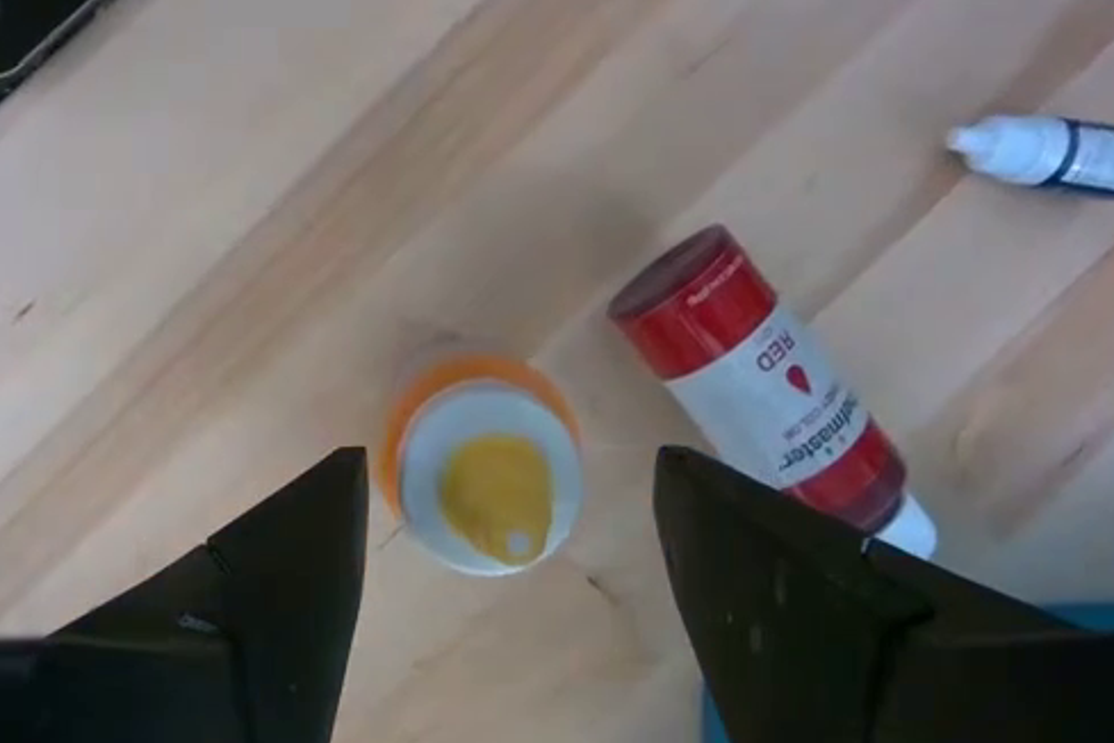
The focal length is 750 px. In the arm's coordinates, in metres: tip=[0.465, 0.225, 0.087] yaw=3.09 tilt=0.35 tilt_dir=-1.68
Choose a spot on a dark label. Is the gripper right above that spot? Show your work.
Dark label: pixel (1103, 162)
Going straight down, the gripper lands at: (529, 487)
Error right in the picture ≈ 0.157 m
Error up in the picture ≈ 0.069 m
Picture right, in the arm's axes = (cos(yaw), sin(yaw)) = (cos(3.09), sin(3.09)) = (-0.999, 0.052)
Picture up, in the arm's axes = (-sin(yaw), cos(yaw)) = (-0.052, -0.999)
Move = error right * picture right + error up * picture up = 0.157 * (-0.999, 0.052) + 0.069 * (-0.052, -0.999) = (-0.160, -0.061) m
Target = tip + move = (0.465, 0.225) + (-0.160, -0.061) = (0.305, 0.164) m
Distance to move = sqrt((-0.160)^2 + (-0.061)^2) = 0.171 m
Lined up (within 0.02 m)? 0.171 >= 0.02, so no
